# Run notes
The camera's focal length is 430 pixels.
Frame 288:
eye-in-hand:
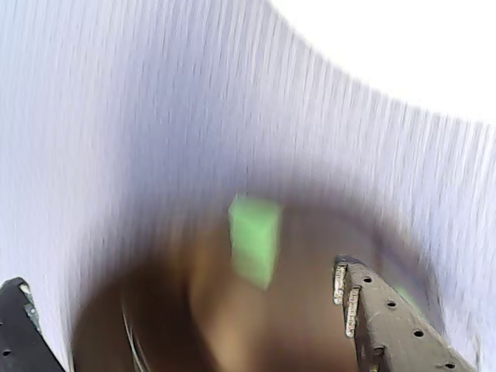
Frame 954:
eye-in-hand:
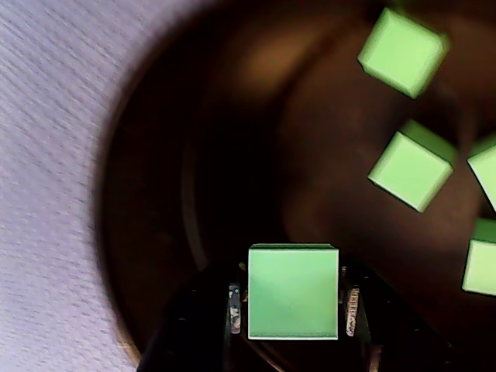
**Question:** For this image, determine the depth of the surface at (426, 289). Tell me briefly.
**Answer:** 186 millimetres, roughly.

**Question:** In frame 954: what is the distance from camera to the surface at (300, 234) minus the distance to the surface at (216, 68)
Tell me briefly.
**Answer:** Roughly 40 millimetres.

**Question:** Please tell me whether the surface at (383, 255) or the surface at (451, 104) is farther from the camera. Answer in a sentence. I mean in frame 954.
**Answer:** The surface at (383, 255) lies farther out.

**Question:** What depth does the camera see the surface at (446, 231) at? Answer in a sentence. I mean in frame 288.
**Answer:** It's about 205 millimetres away.

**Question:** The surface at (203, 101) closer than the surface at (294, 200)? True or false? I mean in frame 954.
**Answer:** True

